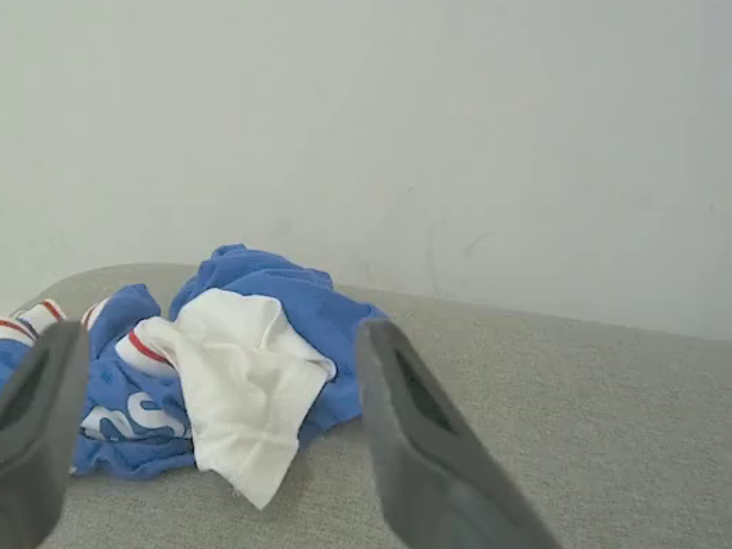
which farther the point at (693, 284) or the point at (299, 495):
the point at (693, 284)
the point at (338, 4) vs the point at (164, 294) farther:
the point at (338, 4)
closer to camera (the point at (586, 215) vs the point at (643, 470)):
the point at (643, 470)
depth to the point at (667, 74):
55.4 cm
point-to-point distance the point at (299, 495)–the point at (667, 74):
43.0 cm
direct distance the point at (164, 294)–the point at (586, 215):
35.7 cm
